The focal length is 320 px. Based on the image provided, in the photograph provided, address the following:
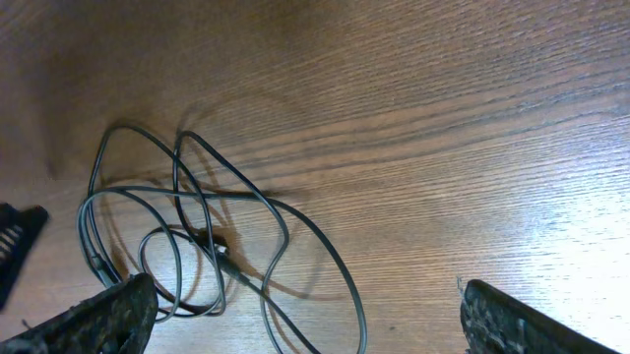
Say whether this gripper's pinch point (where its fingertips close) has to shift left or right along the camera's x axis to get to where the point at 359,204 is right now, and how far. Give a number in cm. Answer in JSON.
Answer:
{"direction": "right", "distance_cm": 3.1}

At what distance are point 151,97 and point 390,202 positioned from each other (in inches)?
7.29

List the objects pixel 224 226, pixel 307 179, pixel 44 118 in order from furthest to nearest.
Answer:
pixel 44 118
pixel 224 226
pixel 307 179

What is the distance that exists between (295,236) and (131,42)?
0.590ft

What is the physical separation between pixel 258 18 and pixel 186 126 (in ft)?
0.304

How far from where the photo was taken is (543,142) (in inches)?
6.51

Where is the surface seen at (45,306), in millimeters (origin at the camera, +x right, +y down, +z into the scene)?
(-322, 158, 382)

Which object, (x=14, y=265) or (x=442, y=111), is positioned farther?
(x=14, y=265)

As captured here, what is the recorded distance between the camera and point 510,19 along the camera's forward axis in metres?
0.153

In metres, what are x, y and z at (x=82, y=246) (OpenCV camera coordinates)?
(-0.227, 0.070, 0.313)

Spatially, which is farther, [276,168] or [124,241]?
[124,241]

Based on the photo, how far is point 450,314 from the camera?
217 millimetres

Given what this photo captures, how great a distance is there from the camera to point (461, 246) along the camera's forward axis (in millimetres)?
198

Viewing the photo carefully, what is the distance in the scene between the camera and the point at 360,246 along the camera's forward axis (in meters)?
0.220

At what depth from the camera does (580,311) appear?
18.9cm

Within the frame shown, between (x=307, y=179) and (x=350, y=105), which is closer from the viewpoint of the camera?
(x=350, y=105)

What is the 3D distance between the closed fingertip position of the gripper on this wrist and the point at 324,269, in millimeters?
146

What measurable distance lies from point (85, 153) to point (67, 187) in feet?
0.163

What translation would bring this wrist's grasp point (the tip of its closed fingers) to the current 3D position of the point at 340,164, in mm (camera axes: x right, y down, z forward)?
(18, -42, 110)

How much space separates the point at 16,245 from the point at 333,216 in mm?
240

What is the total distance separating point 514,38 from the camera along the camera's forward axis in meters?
0.155

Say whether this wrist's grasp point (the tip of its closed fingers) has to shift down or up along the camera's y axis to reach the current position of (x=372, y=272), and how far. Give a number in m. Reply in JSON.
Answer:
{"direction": "down", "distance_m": 0.034}

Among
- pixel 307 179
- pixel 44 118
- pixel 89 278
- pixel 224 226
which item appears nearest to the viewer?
pixel 307 179

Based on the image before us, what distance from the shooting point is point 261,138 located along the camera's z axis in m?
0.216

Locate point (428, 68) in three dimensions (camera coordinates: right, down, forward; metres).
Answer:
(0.062, -0.058, 0.170)

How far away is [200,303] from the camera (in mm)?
293

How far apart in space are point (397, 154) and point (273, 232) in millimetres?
108
